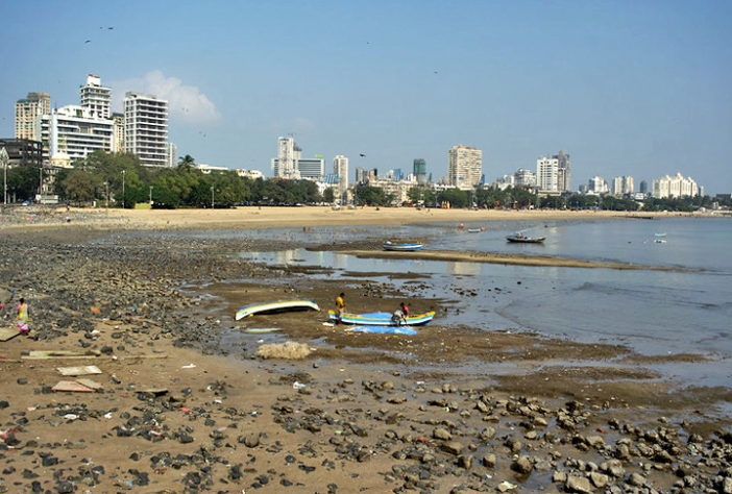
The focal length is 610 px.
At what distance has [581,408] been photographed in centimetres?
1393

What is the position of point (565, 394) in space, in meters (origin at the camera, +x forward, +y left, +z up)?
(15.12, -4.96, -3.67)

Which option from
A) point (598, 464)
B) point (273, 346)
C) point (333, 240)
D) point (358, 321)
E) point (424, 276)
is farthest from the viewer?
point (333, 240)

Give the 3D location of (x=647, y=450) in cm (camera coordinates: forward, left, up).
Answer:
(1148, -530, -384)

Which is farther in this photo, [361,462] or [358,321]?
[358,321]

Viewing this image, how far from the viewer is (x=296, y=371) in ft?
52.0

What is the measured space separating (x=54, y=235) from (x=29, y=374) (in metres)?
50.9

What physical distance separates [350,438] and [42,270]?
24868 mm

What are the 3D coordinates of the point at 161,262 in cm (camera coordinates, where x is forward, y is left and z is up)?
(3966, 1335, -99)

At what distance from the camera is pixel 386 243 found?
57.9 metres

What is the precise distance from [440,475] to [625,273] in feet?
130

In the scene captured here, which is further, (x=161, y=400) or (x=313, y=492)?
(x=161, y=400)

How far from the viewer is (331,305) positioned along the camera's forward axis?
88.0 ft

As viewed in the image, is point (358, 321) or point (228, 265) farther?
point (228, 265)

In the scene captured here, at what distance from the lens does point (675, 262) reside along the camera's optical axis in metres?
56.1

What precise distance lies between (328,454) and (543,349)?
1168 cm

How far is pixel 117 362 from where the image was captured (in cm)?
1488

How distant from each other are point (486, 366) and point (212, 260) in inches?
1137

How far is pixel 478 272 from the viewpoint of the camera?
42.6m

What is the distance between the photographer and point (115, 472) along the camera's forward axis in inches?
356

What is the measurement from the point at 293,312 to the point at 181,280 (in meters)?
10.6

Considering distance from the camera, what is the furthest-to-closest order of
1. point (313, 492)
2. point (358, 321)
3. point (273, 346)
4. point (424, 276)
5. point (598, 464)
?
point (424, 276) > point (358, 321) > point (273, 346) > point (598, 464) > point (313, 492)

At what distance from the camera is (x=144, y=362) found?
1527cm
